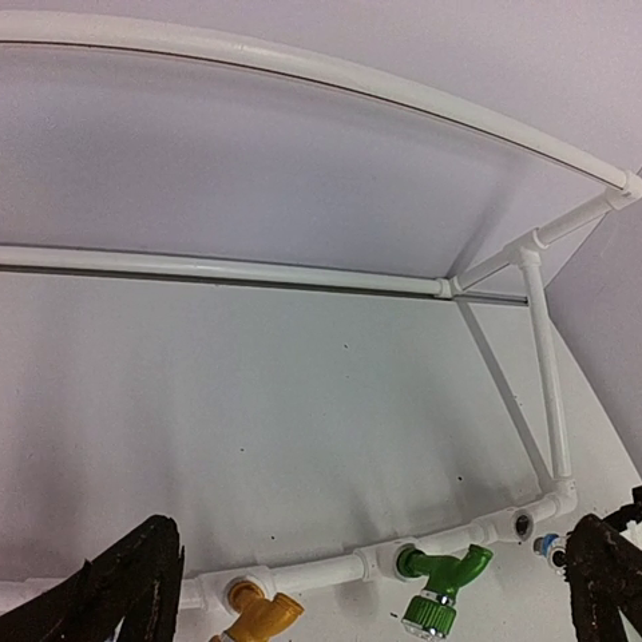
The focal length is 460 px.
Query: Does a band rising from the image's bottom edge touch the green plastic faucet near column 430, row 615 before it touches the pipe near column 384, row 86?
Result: yes
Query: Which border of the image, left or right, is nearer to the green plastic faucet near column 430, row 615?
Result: right
